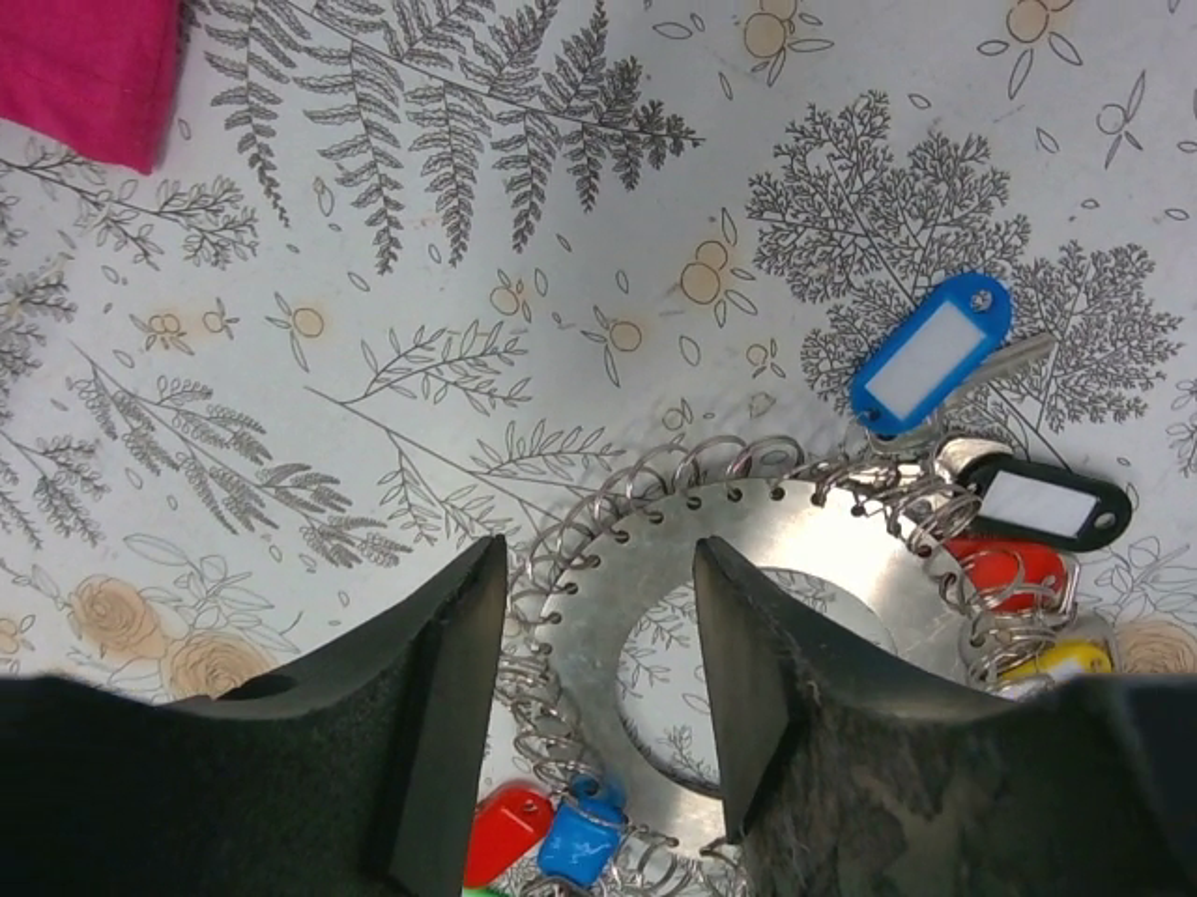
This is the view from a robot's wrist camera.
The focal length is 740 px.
Question: Of the two, the magenta cloth at <88, 66> and the red-tagged key at <992, 561>, which one is farther back?
Answer: the red-tagged key

Question: In the actual world, the magenta cloth at <88, 66> is how far from the blue-framed tag at <941, 344>? Round it.
Answer: 9 inches

Question: Okay, and how long is the blue-framed tag at <941, 344>? Round it.
Answer: 2 inches

Question: Quick one: is the blue-framed tag at <941, 344> under 0.4 inches wide? Return a boolean.
Answer: false

